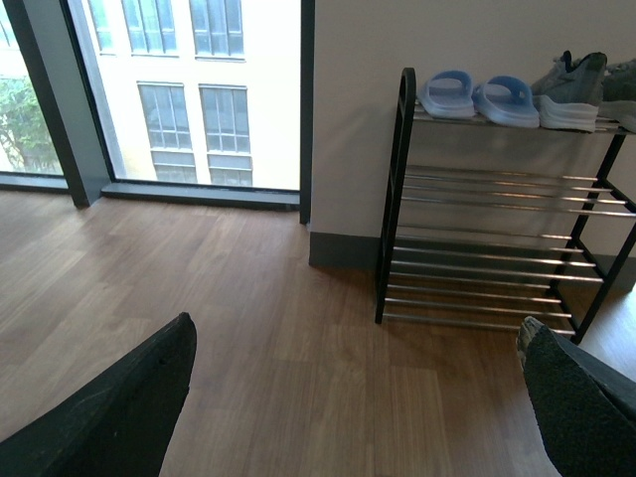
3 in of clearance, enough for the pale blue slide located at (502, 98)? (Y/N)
N
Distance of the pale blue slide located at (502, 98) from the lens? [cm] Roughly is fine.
77 cm
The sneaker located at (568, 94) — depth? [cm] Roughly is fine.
71 cm
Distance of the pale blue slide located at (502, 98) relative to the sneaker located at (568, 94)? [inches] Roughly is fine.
4 in
